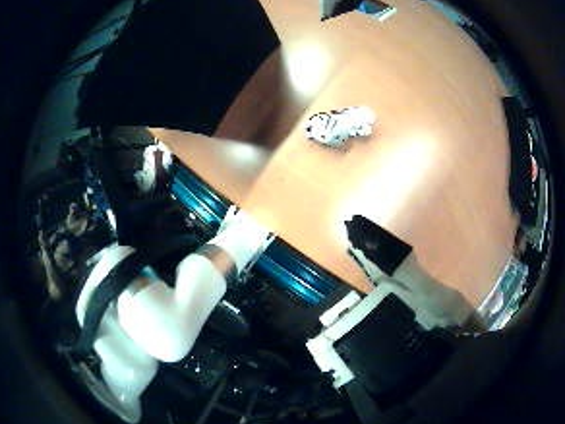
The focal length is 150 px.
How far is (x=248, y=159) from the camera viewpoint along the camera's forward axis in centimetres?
29.8

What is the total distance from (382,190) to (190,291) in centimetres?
37.5

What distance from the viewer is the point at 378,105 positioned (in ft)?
0.66

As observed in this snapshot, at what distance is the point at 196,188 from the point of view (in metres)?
0.41

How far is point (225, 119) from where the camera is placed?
11.15 inches

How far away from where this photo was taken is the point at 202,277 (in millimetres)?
204

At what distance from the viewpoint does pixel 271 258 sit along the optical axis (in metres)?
0.41

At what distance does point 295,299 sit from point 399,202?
414 millimetres

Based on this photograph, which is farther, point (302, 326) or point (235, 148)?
point (302, 326)

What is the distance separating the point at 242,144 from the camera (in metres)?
0.29

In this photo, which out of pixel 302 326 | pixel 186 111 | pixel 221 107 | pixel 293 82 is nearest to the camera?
pixel 186 111

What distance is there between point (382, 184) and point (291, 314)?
1.77 metres

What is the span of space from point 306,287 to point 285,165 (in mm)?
355

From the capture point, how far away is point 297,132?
258 millimetres

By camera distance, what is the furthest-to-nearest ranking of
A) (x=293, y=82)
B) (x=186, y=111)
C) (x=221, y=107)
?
(x=221, y=107)
(x=293, y=82)
(x=186, y=111)

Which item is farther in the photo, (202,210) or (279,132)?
(202,210)

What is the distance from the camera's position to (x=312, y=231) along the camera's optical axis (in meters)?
0.31

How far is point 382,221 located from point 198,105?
42.1 centimetres

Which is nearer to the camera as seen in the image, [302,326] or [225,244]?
[225,244]

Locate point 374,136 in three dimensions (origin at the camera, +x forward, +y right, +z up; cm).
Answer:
(22.3, 17.1, 14.1)

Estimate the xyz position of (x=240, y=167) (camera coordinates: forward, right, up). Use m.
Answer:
(0.307, -0.092, 0.098)

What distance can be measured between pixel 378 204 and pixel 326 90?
0.810ft

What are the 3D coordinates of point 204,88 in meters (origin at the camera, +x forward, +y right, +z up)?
(0.181, -0.137, 0.212)
